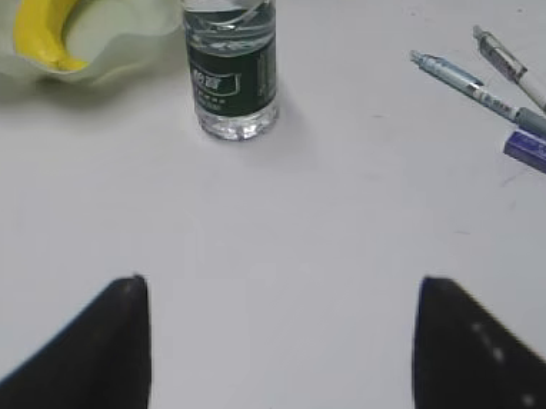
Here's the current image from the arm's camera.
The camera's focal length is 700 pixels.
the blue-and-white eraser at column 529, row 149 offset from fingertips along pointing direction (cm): 33
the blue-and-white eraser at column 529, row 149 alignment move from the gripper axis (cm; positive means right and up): 17, -9
